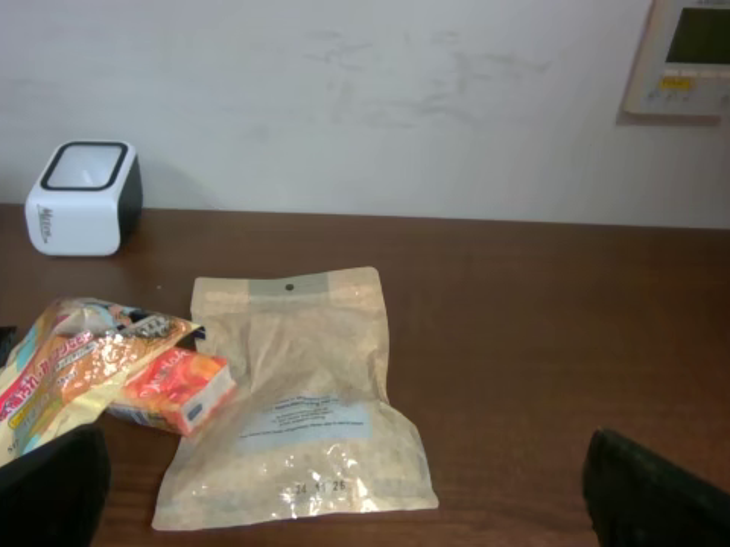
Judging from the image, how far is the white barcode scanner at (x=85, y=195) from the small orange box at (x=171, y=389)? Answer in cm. 28.7 cm
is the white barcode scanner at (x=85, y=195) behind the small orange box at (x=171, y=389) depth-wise yes
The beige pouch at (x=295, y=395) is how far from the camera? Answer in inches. 11.4 in
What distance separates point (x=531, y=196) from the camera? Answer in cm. 64.3 cm
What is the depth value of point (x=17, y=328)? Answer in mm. 387 mm
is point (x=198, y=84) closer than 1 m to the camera yes
